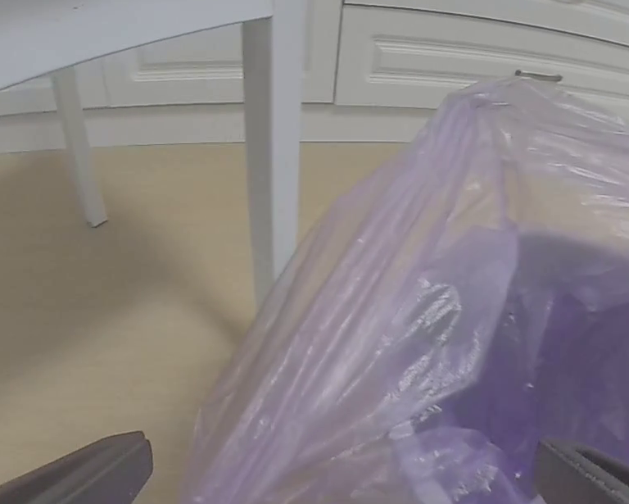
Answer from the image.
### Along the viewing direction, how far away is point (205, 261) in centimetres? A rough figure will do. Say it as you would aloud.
fifty-six centimetres

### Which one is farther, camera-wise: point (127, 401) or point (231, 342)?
point (231, 342)

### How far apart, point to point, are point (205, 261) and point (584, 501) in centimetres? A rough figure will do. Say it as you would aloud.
fifty-three centimetres

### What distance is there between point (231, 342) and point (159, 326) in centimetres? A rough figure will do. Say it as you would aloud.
nine centimetres

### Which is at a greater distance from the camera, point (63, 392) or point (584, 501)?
point (63, 392)

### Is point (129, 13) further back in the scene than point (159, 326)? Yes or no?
no

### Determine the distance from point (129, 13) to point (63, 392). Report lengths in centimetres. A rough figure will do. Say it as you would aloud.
forty centimetres

